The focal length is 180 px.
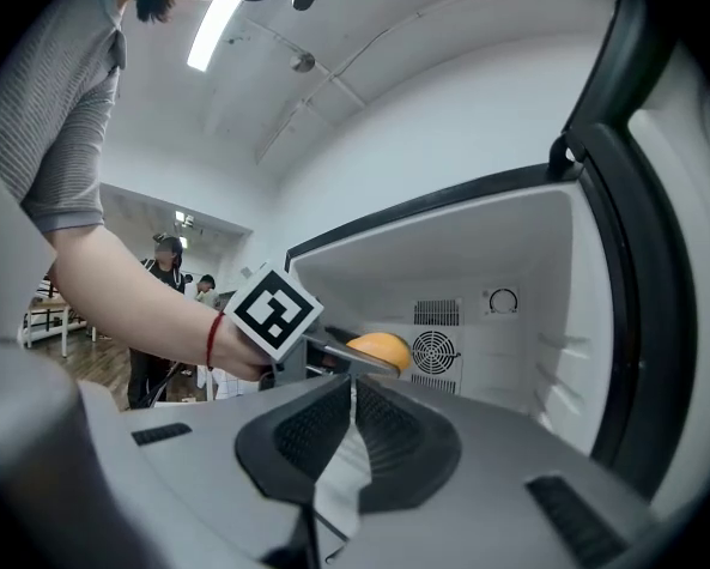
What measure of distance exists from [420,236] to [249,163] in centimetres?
284.7

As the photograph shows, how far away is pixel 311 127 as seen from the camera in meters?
1.62

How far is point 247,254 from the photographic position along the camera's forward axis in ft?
6.63

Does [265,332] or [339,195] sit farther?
[339,195]

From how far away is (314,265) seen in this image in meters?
0.31

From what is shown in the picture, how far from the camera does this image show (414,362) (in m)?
0.33

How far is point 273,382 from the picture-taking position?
0.550 feet

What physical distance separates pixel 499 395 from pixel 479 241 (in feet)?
0.81

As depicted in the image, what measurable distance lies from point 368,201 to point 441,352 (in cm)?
99.1

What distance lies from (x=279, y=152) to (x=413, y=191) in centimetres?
206.5

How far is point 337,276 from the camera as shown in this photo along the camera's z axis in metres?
0.35

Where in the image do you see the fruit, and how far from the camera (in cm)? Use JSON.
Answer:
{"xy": [380, 350], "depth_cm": 20.2}

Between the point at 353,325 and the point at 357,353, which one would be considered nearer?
the point at 357,353

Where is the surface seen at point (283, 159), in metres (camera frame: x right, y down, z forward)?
(-0.951, -1.676, 2.052)

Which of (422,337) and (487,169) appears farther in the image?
(487,169)

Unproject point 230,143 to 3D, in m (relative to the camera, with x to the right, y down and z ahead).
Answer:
(-1.654, -1.911, 1.763)

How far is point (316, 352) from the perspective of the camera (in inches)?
6.71

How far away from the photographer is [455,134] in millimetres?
725
